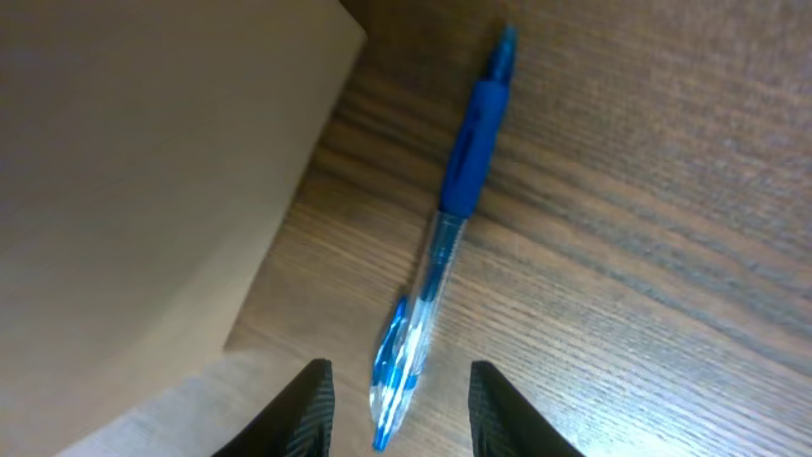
Verify: TCP axis passes within 10mm of the blue pen seen at (x=407, y=337). Answer in JSON.
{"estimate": false}
How far forward is the blue pen seen at (x=407, y=337), measured from the fingertips along where the gripper points (millimeters)? Answer in JSON.
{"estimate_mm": 40}
